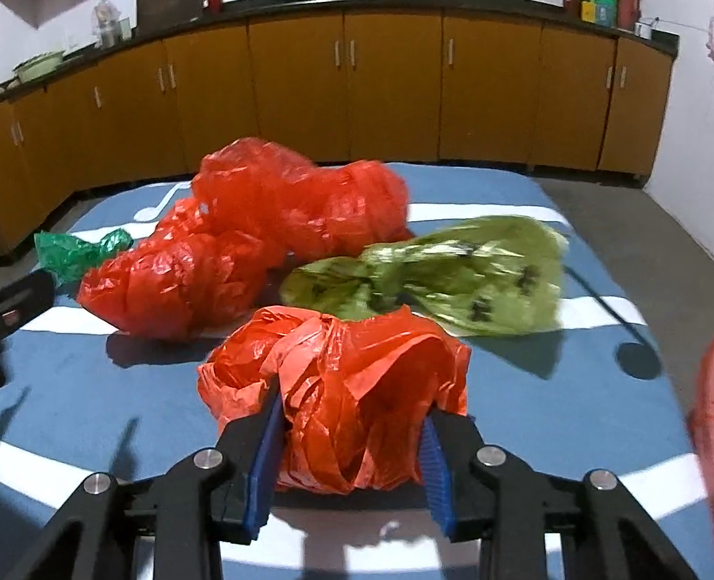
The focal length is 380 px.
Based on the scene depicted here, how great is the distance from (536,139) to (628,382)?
5.149 feet

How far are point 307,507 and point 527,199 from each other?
336 mm

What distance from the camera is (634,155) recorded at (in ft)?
4.61

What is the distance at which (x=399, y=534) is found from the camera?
133 mm

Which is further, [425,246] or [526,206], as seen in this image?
[526,206]

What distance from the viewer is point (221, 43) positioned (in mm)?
1205

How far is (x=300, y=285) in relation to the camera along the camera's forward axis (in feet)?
0.67

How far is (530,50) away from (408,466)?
161.4 cm

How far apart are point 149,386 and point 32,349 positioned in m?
0.13

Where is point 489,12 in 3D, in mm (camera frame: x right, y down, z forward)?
(509, -1052, 1104)

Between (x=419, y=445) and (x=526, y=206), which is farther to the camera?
(x=526, y=206)

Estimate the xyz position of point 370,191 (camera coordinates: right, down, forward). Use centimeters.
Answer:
(0.9, -6.4, 24.6)

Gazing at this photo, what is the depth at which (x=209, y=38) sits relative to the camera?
3.896ft

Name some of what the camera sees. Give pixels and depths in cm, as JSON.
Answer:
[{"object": "blue striped table", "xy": [104, 414], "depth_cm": 17.8}, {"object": "green bag", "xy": [79, 253], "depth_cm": 25.0}, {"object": "crumpled red plastic bag", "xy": [352, 377], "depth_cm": 9.7}]

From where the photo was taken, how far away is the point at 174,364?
0.21m

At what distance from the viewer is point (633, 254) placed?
3.625ft

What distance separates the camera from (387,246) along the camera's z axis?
22.8 cm

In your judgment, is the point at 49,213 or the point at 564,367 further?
the point at 49,213
